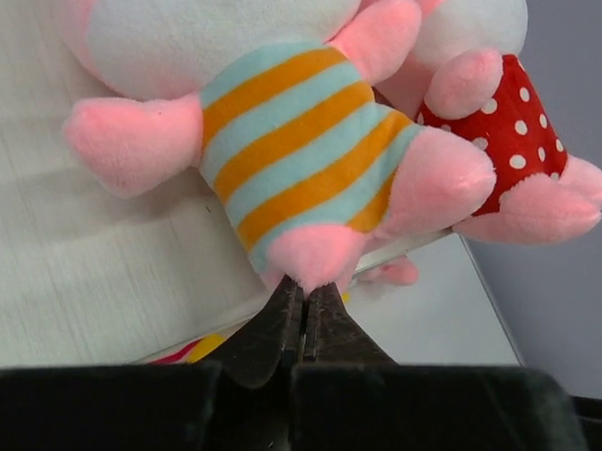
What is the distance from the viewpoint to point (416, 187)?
0.147 metres

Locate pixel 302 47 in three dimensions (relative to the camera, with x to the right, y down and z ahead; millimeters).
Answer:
(1, -61, 154)

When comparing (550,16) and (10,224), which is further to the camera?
(550,16)

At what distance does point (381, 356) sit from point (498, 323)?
771 millimetres

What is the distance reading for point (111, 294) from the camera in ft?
0.518

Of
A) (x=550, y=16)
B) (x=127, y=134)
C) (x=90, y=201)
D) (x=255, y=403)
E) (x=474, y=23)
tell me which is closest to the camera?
(x=255, y=403)

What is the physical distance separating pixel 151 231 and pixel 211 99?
0.185 ft

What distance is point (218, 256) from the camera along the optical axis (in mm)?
183

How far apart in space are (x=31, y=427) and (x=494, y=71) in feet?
0.653

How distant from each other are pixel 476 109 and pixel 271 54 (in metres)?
0.109

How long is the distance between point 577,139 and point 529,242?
547mm

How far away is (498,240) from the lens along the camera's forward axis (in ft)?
0.715

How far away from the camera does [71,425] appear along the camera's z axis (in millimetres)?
32

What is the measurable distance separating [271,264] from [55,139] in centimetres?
9.6

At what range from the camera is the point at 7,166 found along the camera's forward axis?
0.158 meters

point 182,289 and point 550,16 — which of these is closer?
point 182,289

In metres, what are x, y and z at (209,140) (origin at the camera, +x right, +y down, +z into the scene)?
(-0.032, -0.030, 0.156)

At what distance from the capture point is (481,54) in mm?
181

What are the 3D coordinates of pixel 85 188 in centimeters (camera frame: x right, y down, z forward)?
(-8.0, -1.3, 16.7)

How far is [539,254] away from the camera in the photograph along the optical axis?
0.720 meters

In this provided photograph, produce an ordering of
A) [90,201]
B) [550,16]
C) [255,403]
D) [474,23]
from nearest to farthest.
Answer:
[255,403] < [90,201] < [474,23] < [550,16]

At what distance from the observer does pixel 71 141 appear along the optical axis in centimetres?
13.4

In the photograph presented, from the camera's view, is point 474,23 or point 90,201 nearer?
point 90,201
